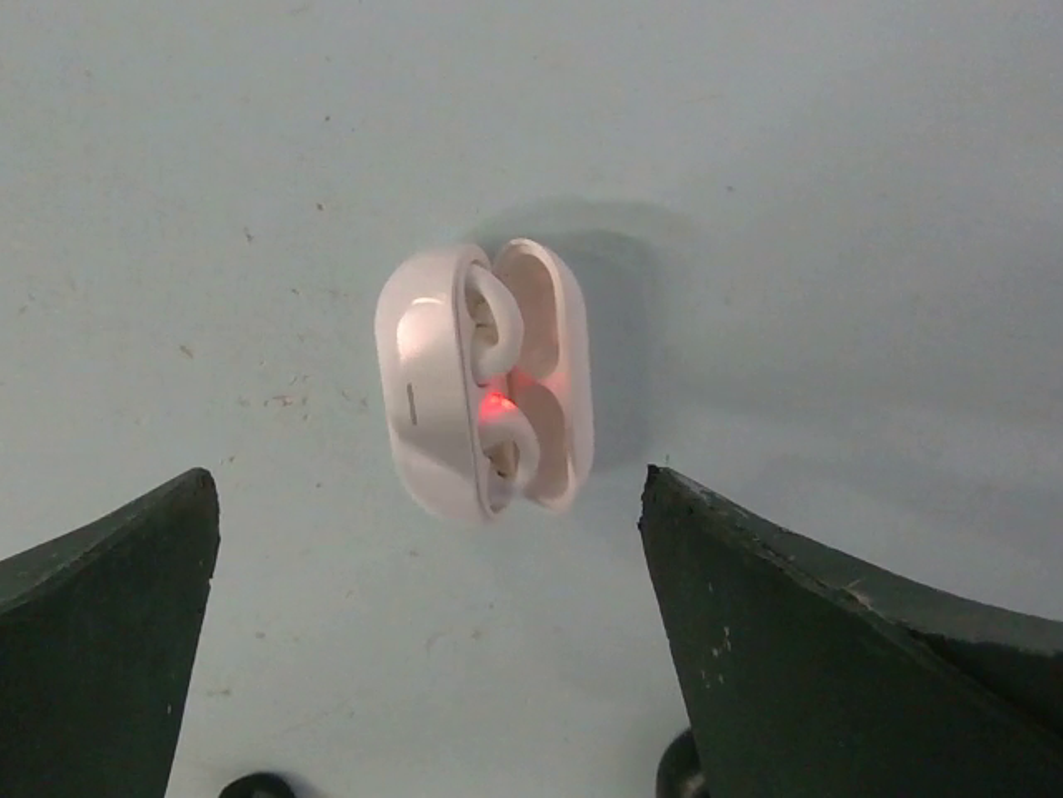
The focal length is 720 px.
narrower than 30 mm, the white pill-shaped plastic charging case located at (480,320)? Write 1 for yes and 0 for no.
0
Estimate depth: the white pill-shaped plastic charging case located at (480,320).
Approximately 15.9 cm.
